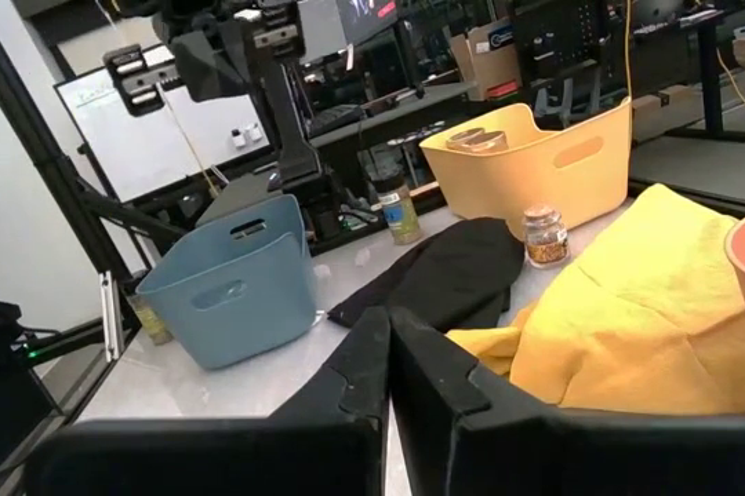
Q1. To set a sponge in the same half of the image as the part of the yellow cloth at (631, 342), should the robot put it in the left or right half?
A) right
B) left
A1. A

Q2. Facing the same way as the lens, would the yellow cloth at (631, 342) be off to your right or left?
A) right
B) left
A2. A

